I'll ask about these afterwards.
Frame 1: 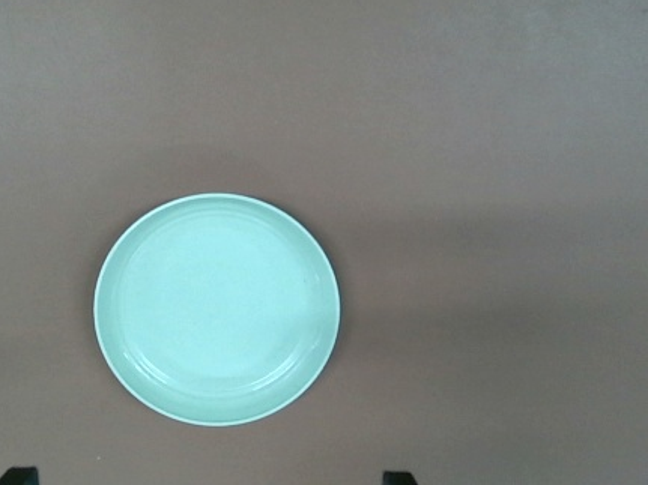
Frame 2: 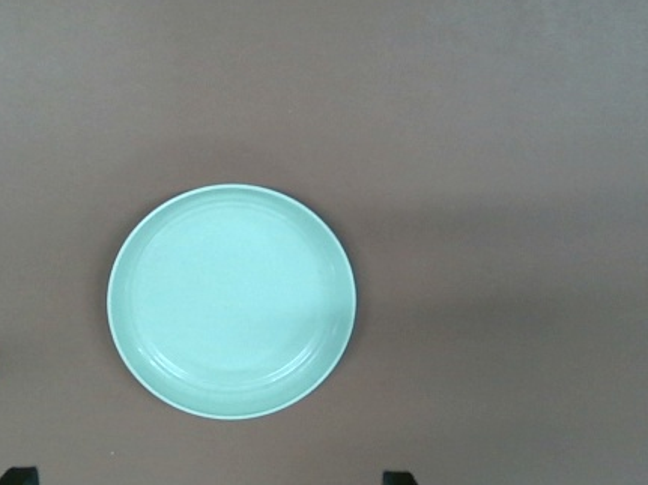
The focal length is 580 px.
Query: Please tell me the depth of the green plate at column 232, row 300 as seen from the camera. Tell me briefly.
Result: I'd say 19.3 inches.
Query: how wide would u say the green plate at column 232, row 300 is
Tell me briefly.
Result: Maybe 8.0 inches.
